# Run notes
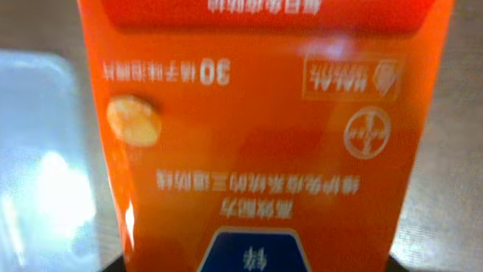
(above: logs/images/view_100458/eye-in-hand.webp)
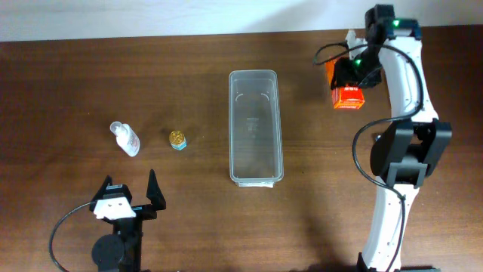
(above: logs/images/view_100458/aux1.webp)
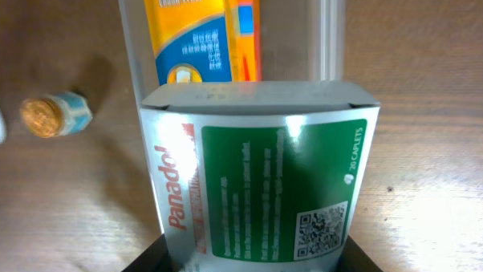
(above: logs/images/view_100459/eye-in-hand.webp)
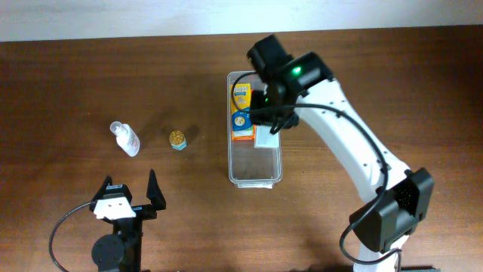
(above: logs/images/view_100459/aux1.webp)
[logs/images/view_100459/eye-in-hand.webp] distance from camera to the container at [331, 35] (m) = 0.240
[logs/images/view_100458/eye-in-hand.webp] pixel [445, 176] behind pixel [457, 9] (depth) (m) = 0.027
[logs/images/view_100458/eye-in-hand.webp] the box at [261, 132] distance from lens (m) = 0.049
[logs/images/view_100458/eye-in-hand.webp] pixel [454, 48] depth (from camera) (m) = 0.158
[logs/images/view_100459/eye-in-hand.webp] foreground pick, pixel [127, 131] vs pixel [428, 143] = pixel [428, 143]
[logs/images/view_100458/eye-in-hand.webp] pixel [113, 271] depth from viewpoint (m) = 0.060
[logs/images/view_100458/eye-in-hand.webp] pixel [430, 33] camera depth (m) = 0.045
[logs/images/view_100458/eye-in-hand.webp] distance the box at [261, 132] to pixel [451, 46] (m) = 0.175
